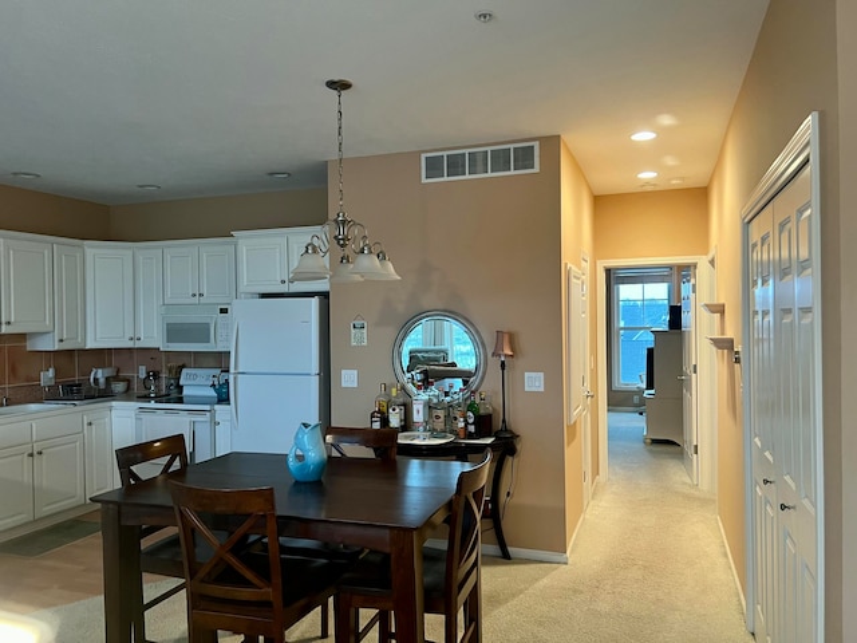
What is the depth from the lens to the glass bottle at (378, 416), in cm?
432.4
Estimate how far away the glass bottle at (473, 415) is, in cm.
414.5
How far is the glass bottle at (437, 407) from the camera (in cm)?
426.6
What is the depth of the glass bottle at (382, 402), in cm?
443.4
